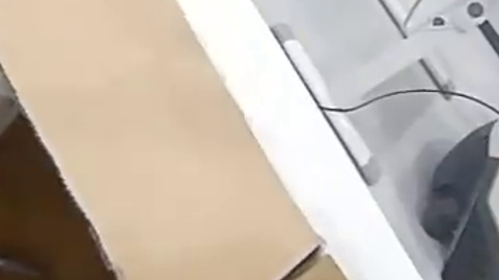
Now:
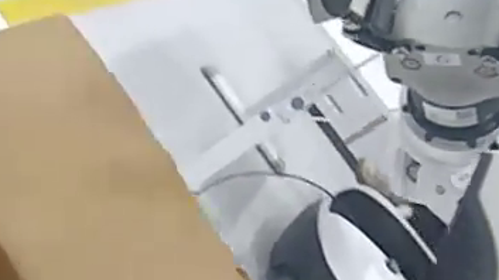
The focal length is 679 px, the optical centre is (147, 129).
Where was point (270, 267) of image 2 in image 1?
[432, 189]
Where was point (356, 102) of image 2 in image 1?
out of view
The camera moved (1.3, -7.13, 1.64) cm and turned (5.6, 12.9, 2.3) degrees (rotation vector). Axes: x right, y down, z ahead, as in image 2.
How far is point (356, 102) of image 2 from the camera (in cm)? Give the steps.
In image 1: out of view, so can't triangulate
Depth ≈ 309.7 cm
